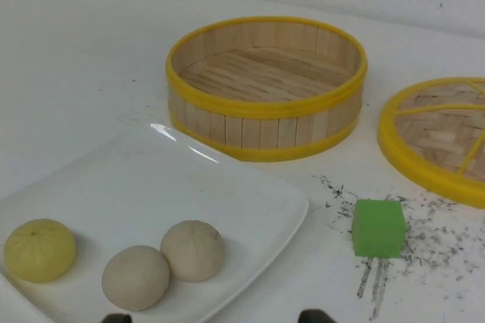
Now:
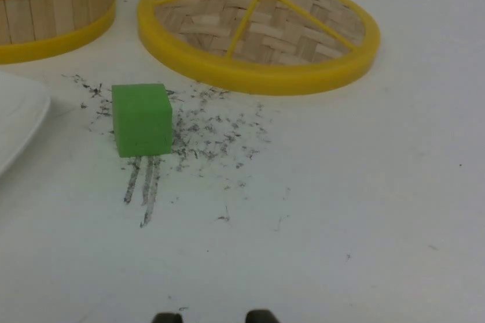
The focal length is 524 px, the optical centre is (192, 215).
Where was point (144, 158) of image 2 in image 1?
[375, 259]
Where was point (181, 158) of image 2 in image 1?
[407, 264]
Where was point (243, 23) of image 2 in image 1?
[478, 143]
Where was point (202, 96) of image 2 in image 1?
[431, 205]
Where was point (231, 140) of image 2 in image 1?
[454, 252]
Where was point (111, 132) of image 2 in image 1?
[349, 231]
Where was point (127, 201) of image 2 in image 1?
[359, 295]
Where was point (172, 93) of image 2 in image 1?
[403, 200]
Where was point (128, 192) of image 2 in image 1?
[361, 288]
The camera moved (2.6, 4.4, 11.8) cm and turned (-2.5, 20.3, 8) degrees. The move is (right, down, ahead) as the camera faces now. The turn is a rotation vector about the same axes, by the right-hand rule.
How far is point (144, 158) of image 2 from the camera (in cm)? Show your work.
Match in image 1: (375, 259)
Lens distortion: small
Corrected for the turn = (375, 259) rotated by (2.5, -20.3, -8) degrees = (185, 222)
Shift in y = 222 - 158 = 64 px
Pixels from centre = 222 - 215 = 7 px
Depth = (focal length · move down - pixels from centre · move ahead) / shift = (524 · 4.4 - 7 · 11.8) / 64 = (2305.6 - 82.6) / 64 = 2223 / 64 = 34.7 cm
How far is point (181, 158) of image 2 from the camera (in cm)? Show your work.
Match in image 1: (407, 264)
Lens distortion: small
Corrected for the turn = (407, 264) rotated by (2.5, -20.3, -8) degrees = (213, 222)
Shift in y = 222 - 158 = 64 px
Pixels from centre = 222 - 215 = 7 px
Depth = (focal length · move down - pixels from centre · move ahead) / shift = (524 · 4.4 - 7 · 11.8) / 64 = (2305.6 - 82.6) / 64 = 2223 / 64 = 34.7 cm
